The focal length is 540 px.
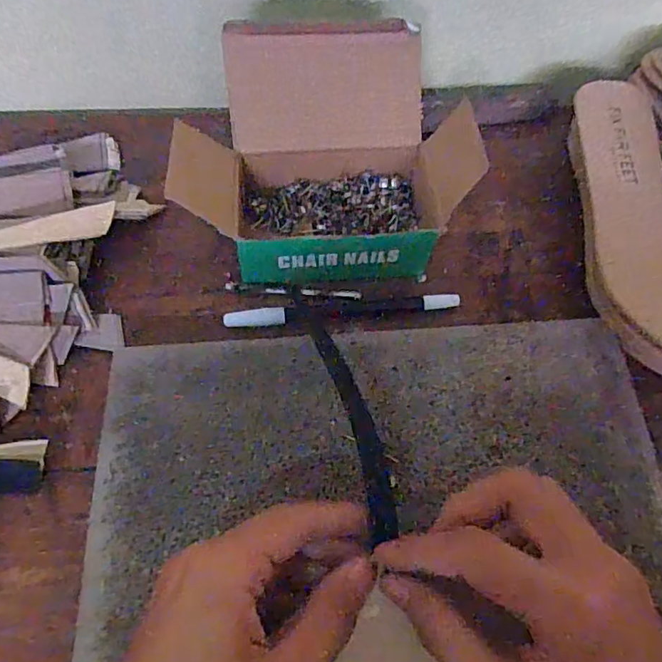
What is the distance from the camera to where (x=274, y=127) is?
0.340 meters

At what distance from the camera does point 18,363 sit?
29.5 cm

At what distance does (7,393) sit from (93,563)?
105 millimetres

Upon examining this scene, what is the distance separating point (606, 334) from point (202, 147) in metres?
0.261

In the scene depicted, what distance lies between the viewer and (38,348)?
11.77 inches

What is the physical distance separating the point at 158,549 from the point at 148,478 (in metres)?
0.035

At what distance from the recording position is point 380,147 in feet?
1.150

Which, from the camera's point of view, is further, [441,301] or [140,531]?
[441,301]

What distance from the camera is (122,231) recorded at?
0.335m

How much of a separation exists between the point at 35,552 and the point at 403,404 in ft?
0.666

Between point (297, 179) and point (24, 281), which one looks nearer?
point (24, 281)

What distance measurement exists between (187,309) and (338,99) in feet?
0.532

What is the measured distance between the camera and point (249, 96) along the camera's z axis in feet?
1.073

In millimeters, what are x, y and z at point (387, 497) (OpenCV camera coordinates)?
(28, 84, 269)

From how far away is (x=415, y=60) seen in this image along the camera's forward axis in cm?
32.5

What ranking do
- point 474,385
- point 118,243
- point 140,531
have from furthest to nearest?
1. point 118,243
2. point 474,385
3. point 140,531

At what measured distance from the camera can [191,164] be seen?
30.2 centimetres

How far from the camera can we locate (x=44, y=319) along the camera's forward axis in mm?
305

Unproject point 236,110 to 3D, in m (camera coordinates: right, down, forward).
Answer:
(-0.057, -0.134, 0.328)

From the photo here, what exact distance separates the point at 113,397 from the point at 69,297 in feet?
0.224

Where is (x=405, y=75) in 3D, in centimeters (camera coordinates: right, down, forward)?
(4.6, -15.6, 32.8)

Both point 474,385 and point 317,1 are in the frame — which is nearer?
point 474,385

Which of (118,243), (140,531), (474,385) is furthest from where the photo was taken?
(118,243)
